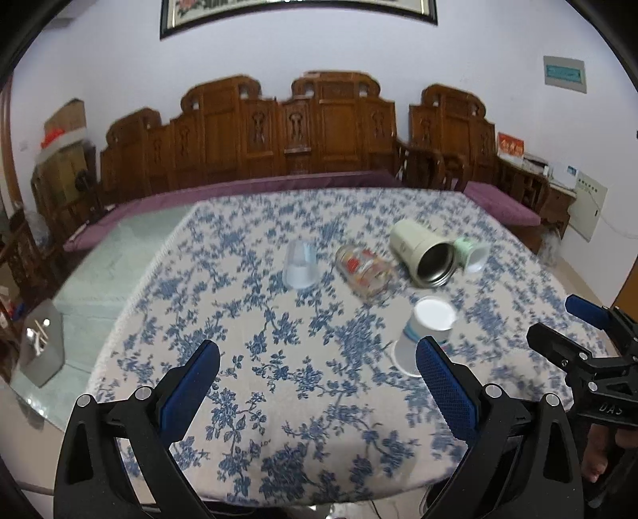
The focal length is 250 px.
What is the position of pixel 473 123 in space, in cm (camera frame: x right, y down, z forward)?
(106.9, -101.6, 121.2)

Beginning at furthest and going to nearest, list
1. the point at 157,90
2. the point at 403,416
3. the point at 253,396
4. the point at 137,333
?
the point at 157,90 > the point at 137,333 > the point at 253,396 > the point at 403,416

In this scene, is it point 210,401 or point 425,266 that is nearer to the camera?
point 210,401

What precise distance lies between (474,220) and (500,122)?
1424 mm

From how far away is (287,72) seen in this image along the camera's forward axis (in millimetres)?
1099

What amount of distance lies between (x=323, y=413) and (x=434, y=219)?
0.582 metres

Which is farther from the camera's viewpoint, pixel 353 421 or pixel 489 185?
pixel 489 185

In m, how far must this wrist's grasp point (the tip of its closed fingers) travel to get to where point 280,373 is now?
0.188

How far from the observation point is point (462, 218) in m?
0.642

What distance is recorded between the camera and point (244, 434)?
0.722ft

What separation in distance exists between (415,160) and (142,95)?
181.0 cm

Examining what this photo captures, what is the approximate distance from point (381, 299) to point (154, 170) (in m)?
1.653

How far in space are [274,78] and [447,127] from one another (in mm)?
1136

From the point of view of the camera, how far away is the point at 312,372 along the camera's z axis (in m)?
0.290

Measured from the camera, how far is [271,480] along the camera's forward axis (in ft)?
0.588

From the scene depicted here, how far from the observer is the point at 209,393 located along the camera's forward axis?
0.259 meters

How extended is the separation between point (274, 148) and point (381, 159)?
0.641 m

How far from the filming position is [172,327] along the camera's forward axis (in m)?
0.341

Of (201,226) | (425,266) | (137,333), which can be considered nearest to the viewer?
(137,333)

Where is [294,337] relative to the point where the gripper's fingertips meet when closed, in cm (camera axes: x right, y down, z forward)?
(-3.4, 5.7, 20.5)

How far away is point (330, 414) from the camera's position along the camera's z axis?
243 millimetres

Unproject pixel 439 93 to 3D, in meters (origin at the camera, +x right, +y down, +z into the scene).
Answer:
(0.783, -1.151, 1.134)

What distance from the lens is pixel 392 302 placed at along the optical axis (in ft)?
1.258

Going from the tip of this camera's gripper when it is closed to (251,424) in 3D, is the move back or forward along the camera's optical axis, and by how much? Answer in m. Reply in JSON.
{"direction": "forward", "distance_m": 0.101}

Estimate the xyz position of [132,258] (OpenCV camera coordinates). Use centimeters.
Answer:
(-49.9, -3.5, 51.8)

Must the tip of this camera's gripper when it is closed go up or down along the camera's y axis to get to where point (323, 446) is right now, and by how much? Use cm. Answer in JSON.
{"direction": "down", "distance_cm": 15.1}

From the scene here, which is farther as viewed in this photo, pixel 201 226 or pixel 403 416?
pixel 201 226
